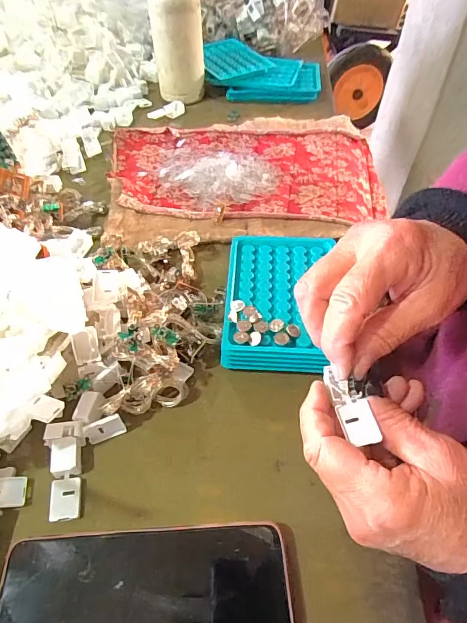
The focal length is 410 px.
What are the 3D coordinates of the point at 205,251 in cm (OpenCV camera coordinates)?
(-2.9, -6.0, 42.2)

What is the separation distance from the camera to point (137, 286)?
339 millimetres

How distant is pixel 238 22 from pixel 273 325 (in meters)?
0.60

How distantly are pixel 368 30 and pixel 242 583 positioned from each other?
207.7 centimetres

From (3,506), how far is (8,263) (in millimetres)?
175

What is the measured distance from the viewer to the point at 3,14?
0.60 m

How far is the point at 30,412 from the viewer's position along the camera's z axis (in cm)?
25.8

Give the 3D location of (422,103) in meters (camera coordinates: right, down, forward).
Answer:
(0.562, -0.615, 1.289)

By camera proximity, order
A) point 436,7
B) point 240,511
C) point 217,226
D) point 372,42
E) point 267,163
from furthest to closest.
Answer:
point 372,42
point 436,7
point 267,163
point 217,226
point 240,511

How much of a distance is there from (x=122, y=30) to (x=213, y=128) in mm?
326

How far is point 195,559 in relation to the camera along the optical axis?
23.2cm

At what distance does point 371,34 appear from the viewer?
177.3 cm

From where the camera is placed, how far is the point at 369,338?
24.6 cm

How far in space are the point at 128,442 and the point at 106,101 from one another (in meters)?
0.53

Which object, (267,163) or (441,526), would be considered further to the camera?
(267,163)

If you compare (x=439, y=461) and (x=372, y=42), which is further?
(x=372, y=42)

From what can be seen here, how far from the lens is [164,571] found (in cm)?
22.8

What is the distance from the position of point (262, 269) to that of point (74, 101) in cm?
42.9

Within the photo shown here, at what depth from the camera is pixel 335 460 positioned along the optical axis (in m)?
0.21

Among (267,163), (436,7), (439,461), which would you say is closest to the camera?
(439,461)

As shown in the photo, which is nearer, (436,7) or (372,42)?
(436,7)

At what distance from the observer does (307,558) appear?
24.2 cm

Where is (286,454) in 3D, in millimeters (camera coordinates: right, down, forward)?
(37, 102, 285)
